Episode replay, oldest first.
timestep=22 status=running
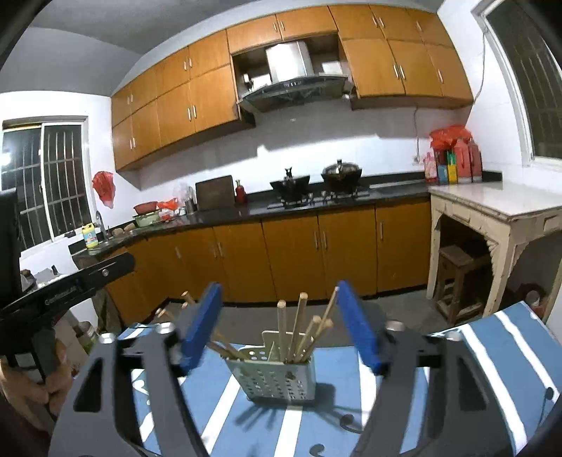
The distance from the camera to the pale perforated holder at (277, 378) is 26.6 cm.
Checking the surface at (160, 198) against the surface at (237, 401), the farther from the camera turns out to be the surface at (160, 198).
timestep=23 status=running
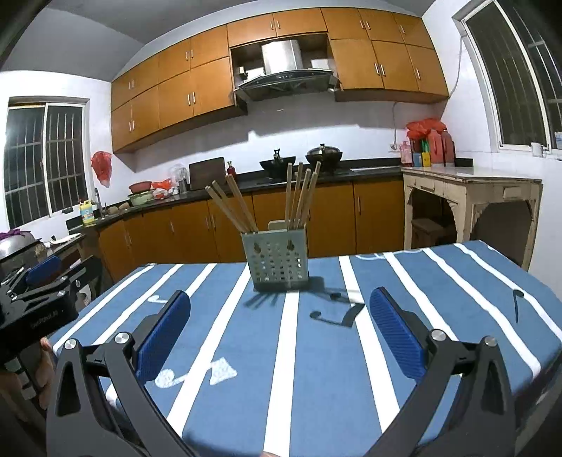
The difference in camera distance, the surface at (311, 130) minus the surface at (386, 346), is 166.0 cm.
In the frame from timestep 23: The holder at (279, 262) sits 45.0 cm from the camera.
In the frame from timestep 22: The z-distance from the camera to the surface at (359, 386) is 29.9 cm.
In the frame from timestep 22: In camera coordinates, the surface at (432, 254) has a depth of 117.8 cm.
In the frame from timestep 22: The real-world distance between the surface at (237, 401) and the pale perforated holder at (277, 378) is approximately 13.5 cm.
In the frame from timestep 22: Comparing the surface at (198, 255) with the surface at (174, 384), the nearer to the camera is the surface at (174, 384).
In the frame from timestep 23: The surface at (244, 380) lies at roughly 24.5 cm from the camera.
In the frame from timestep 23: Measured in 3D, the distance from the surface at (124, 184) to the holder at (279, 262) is 261.6 cm.
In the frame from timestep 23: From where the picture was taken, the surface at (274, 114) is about 192.3 cm away.
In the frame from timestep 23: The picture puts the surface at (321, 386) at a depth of 22.4 cm.
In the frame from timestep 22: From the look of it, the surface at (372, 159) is 169.5 cm from the camera.
